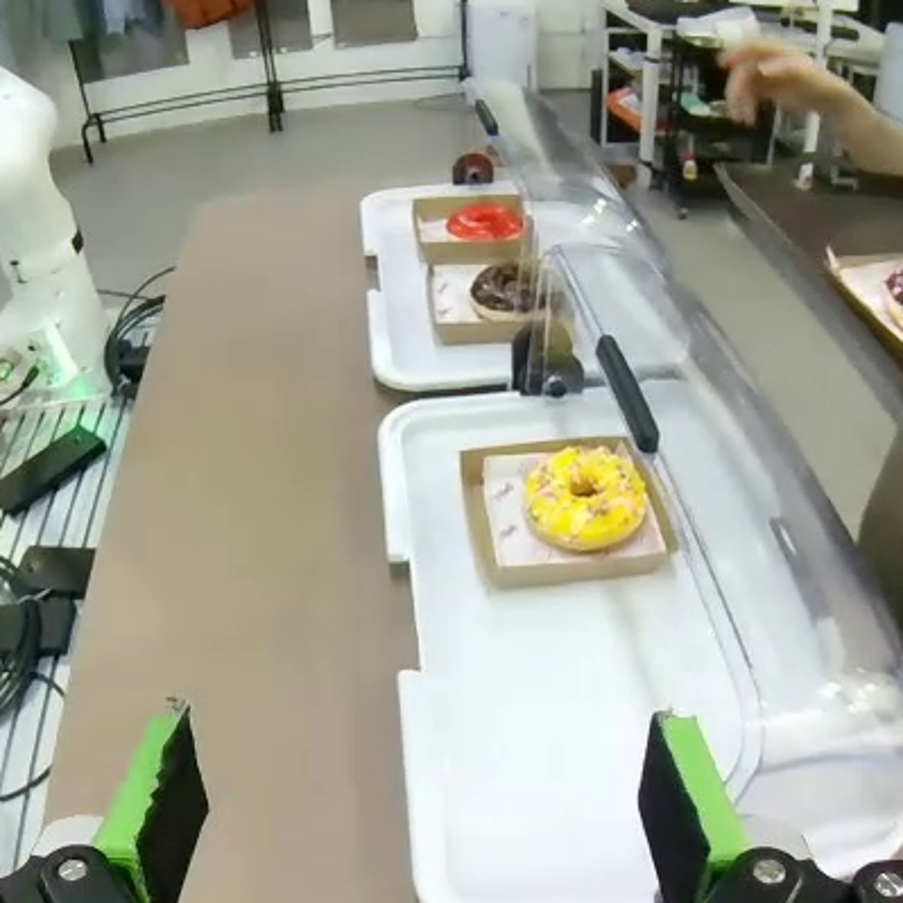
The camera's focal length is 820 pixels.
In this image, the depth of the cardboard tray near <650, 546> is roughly 0.584 m.
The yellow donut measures 0.091 m across.
